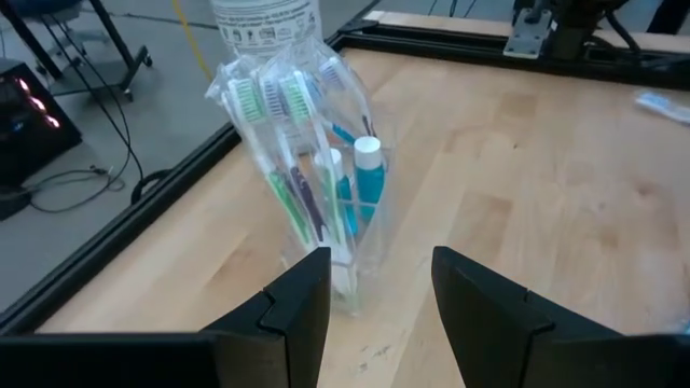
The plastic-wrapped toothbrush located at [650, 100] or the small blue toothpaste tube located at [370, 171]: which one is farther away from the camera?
the plastic-wrapped toothbrush
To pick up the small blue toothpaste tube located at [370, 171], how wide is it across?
about 25 mm
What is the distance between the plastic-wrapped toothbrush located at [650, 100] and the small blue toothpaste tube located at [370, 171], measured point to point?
about 406 mm
